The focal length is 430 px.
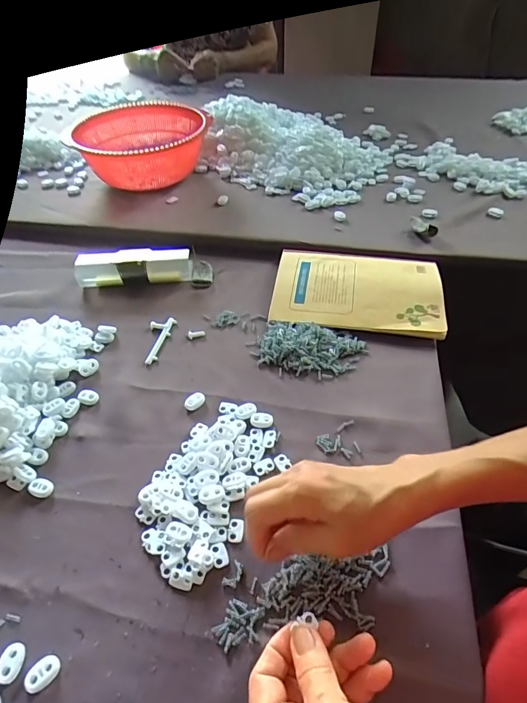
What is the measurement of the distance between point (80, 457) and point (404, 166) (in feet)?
2.45

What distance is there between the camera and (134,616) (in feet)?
1.03

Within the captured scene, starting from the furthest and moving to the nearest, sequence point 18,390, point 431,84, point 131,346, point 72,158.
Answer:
point 431,84, point 72,158, point 131,346, point 18,390

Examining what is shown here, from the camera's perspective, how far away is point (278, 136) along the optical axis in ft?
2.70

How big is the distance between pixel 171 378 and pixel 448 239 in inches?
17.32

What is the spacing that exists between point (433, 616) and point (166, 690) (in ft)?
0.62

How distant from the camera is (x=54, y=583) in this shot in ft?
1.09

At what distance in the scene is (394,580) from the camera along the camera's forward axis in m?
0.32

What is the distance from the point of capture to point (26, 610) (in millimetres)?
320

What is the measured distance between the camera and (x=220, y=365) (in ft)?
1.59

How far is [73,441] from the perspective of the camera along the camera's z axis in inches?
16.66

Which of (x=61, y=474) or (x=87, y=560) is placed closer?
(x=87, y=560)

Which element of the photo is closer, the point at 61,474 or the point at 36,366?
the point at 61,474

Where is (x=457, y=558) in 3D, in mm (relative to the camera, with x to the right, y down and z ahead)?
(151, 161, 332)

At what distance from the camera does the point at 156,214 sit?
707mm

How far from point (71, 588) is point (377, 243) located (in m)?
0.55

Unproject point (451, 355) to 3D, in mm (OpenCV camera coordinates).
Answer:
(306, 6, 693)

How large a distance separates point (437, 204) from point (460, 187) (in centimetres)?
9.5

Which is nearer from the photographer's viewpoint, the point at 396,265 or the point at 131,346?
the point at 131,346

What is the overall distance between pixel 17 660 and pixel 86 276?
1.432ft

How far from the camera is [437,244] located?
612 mm

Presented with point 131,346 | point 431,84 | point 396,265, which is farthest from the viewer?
point 431,84

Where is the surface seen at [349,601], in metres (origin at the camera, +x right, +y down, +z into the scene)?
(0.064, 0.185, 0.314)
